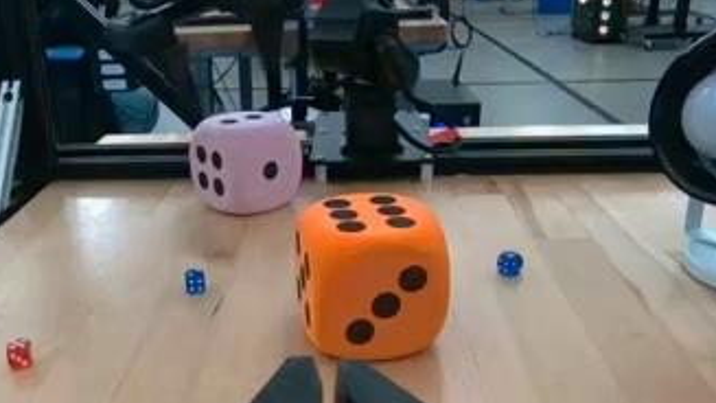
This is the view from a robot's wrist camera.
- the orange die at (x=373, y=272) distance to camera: 39.9 centimetres
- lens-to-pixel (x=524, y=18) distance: 522.8 centimetres
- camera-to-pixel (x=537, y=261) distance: 55.6 centimetres
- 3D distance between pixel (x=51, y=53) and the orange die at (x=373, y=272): 50.9 centimetres
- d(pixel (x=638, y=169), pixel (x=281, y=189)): 36.6 centimetres
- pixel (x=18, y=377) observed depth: 39.3 centimetres
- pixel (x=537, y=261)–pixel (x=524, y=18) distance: 494.6 centimetres
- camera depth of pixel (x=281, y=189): 65.8 centimetres
